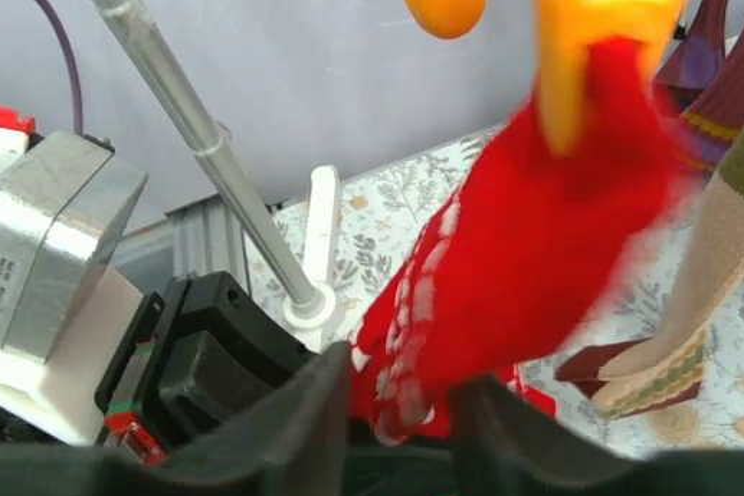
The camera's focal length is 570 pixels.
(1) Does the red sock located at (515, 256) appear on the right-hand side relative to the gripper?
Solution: yes
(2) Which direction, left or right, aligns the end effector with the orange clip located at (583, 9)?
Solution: right
